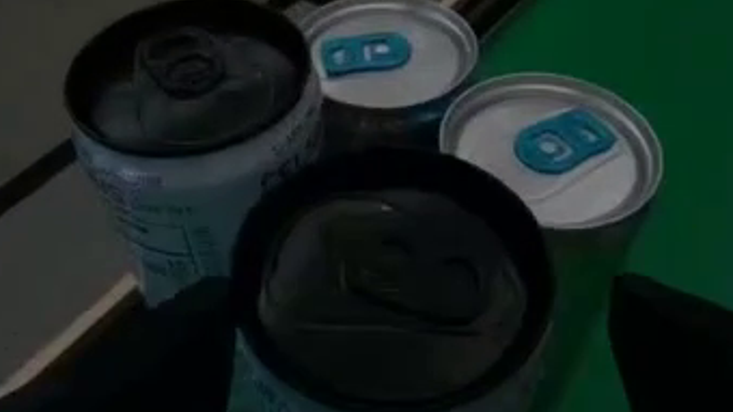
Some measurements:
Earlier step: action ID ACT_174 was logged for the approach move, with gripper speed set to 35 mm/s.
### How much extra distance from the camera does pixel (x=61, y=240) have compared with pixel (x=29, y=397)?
134.3 cm

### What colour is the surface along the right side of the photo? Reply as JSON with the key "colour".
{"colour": "green"}

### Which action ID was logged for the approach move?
The approach move was logged as ACT_174.

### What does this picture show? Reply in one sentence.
A dim close-up shows a group of drink cans seen from above, with a green surface to the right and dark gripper fingers at the lower edges.

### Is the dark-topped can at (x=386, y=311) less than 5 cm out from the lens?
nope

